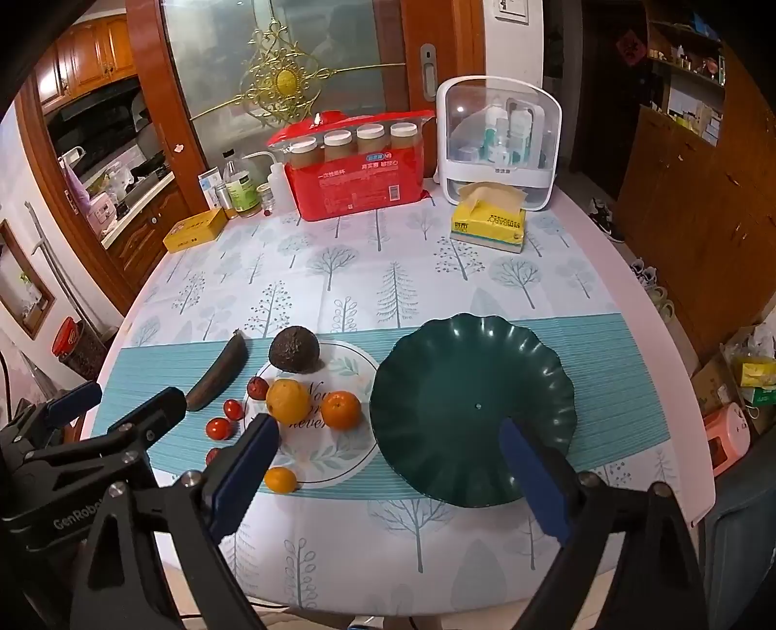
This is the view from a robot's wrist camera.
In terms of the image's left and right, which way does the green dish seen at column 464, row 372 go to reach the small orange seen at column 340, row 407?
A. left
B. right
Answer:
A.
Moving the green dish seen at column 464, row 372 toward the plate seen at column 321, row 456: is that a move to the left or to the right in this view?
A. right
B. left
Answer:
B.
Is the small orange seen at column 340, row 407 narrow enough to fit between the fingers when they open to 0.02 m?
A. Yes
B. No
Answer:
B.
